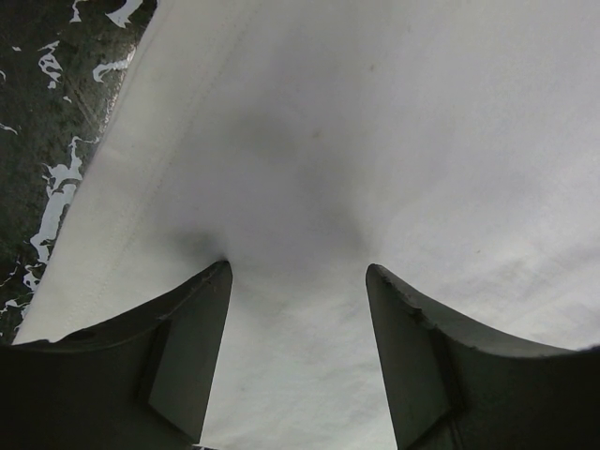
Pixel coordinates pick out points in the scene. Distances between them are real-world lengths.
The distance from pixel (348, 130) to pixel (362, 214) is 4 cm.
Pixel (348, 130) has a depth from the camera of 14 cm.
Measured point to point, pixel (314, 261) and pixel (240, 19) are 10 cm apart.
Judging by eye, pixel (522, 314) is 20 cm from the camera.
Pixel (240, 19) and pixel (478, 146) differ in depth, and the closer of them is pixel (240, 19).
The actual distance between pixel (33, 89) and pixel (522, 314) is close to 24 cm.
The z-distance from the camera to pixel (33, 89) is 11 cm.
